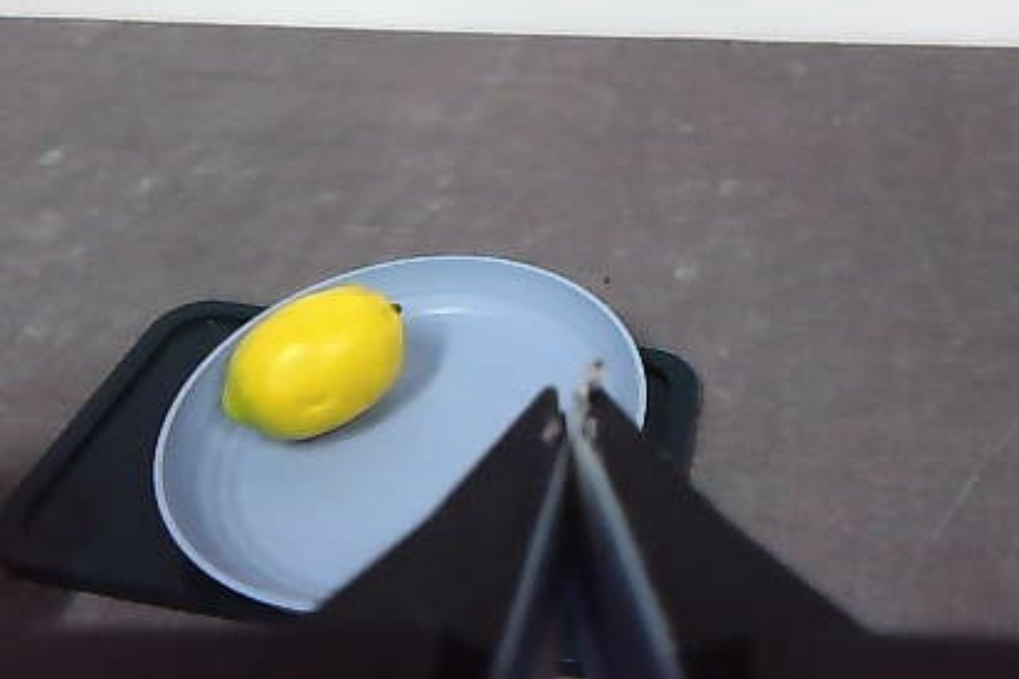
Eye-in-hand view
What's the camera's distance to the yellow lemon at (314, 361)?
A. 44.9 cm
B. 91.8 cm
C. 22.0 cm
A
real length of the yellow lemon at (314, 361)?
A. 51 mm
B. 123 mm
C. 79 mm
C
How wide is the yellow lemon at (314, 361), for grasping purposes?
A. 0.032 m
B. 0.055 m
B
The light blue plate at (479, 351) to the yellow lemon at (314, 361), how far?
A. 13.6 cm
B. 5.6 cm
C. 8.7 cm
C
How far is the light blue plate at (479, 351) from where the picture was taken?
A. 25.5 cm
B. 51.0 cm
B
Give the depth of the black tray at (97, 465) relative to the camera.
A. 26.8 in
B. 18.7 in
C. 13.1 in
B
